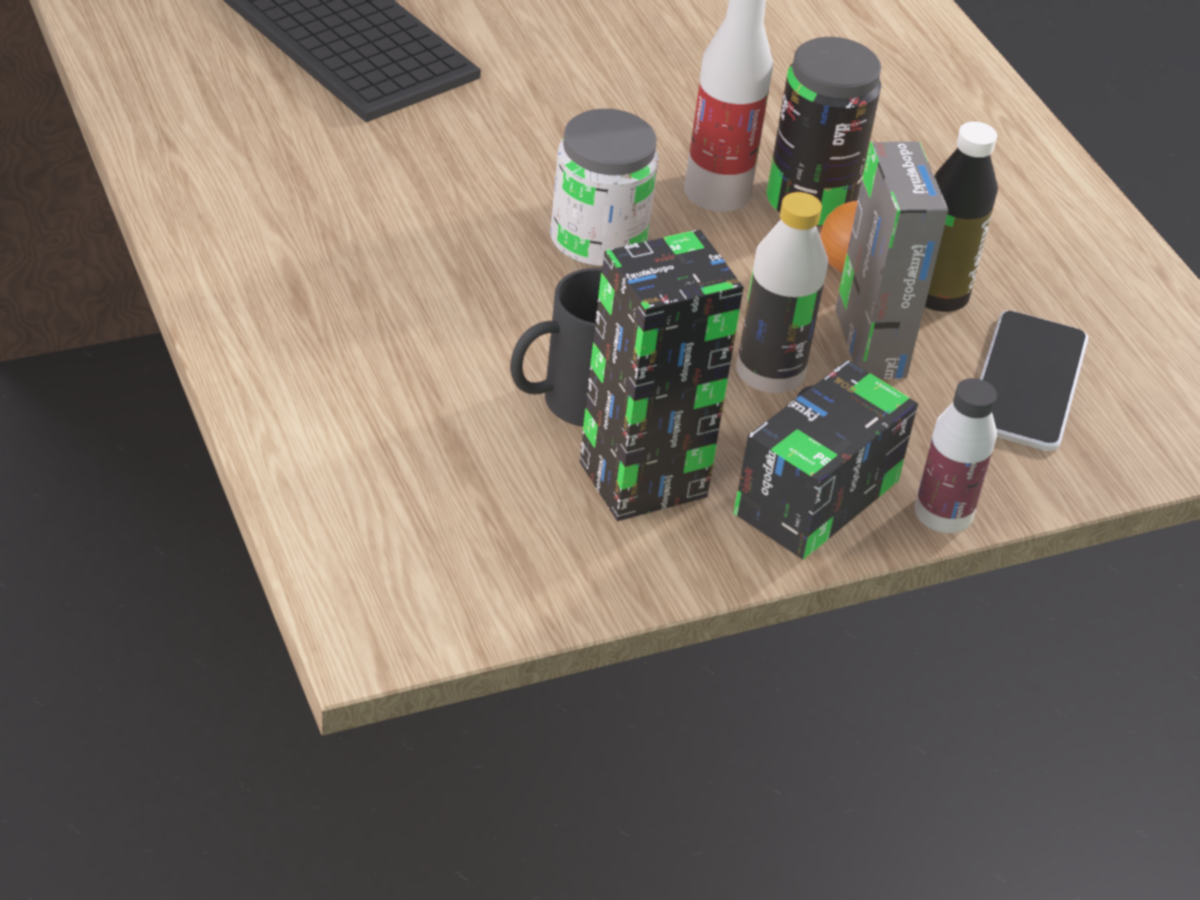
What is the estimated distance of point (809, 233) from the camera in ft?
5.84

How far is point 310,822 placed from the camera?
8.814 ft

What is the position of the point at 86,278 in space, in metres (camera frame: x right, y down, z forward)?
(-0.701, -0.234, 3.165)

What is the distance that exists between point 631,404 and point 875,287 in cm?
27.5

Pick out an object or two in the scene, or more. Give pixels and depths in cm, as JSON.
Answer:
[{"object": "jar", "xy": [603, 184], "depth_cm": 190.1}, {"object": "bottle", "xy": [784, 299], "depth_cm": 180.4}]

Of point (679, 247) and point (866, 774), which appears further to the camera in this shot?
point (866, 774)

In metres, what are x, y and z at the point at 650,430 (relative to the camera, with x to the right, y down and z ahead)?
(0.037, -0.014, 1.693)

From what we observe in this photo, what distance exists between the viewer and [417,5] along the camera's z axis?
7.323 feet

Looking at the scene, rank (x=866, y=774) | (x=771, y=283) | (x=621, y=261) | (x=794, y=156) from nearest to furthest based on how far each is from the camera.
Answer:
(x=621, y=261), (x=771, y=283), (x=794, y=156), (x=866, y=774)

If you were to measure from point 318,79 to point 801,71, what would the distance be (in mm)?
462

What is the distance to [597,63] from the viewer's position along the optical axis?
7.180 ft

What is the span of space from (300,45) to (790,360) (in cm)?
60.0

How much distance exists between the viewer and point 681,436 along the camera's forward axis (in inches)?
67.43

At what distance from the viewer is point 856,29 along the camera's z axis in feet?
7.45

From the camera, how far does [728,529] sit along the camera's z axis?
5.752 ft

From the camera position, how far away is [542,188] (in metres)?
2.04

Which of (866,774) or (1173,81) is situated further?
(1173,81)

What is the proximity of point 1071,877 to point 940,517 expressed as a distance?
3.632 feet
